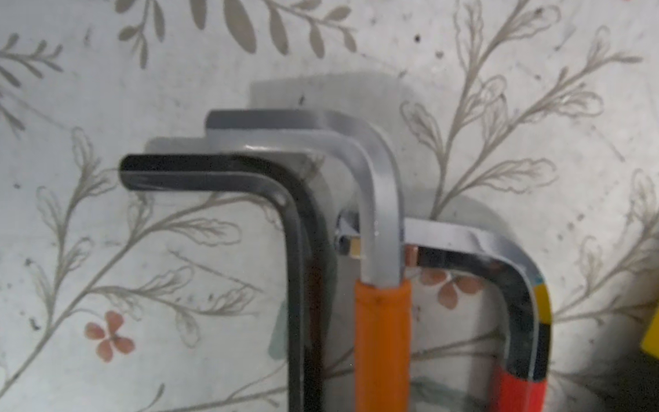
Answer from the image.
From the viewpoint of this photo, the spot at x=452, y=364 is 9.1 centimetres away.
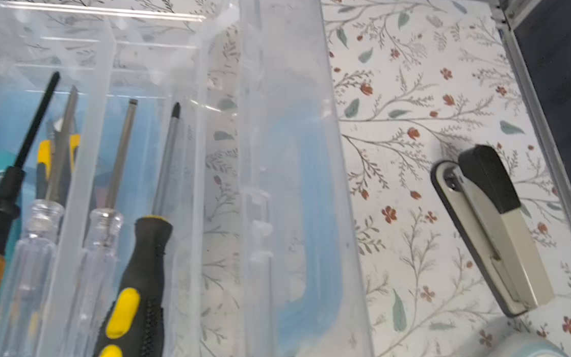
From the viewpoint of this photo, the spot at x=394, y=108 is 42.3 centimetres away.
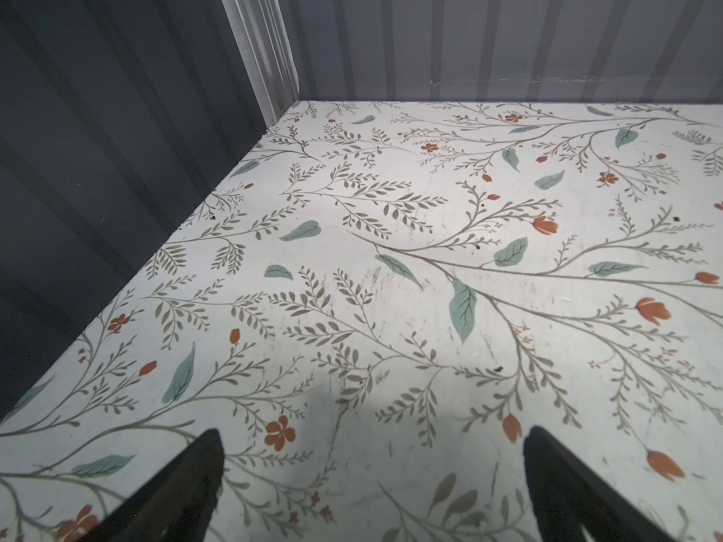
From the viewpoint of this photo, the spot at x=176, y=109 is 30.6 centimetres away.
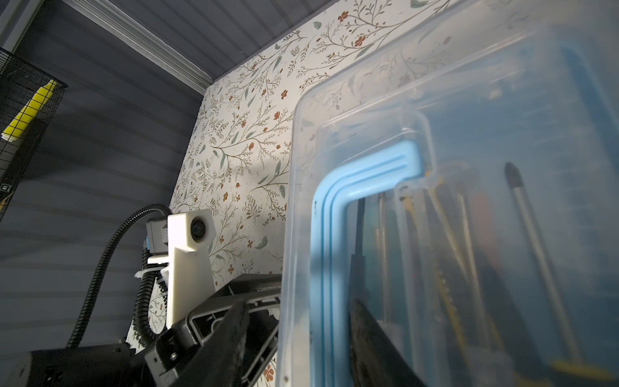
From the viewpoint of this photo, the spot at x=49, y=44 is 47.9 centimetres away.
